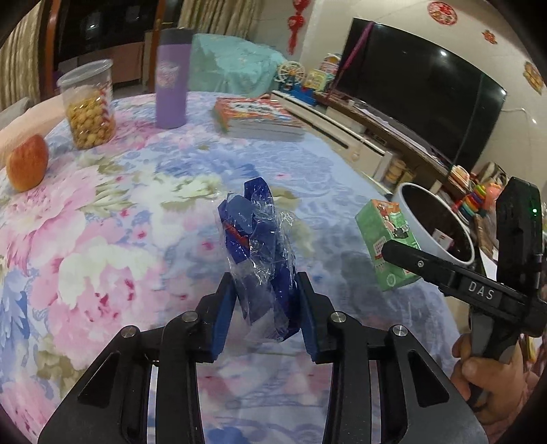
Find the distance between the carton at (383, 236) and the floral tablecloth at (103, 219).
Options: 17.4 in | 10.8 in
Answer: 10.8 in
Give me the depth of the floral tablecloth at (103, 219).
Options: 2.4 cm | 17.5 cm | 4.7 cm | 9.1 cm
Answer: 17.5 cm
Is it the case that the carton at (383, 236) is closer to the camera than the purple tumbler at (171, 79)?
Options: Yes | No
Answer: Yes
